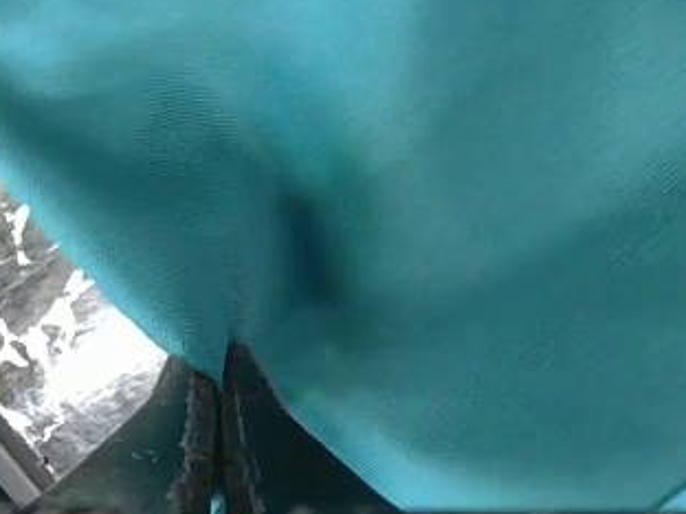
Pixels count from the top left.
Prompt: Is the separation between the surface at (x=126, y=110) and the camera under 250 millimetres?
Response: yes

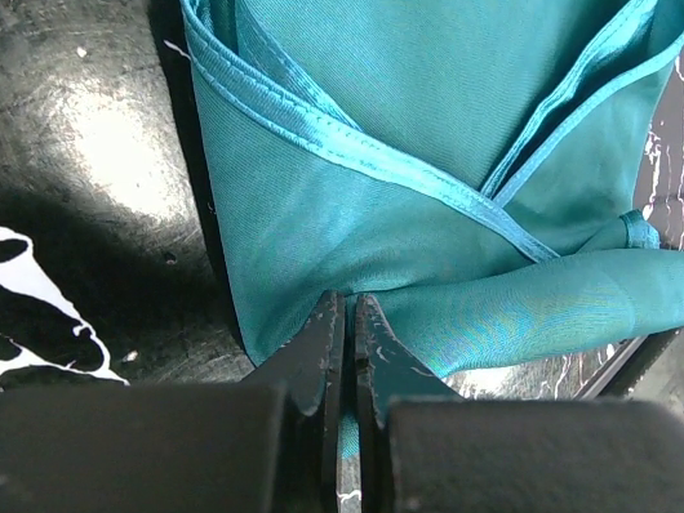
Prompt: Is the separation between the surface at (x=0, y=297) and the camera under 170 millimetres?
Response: yes

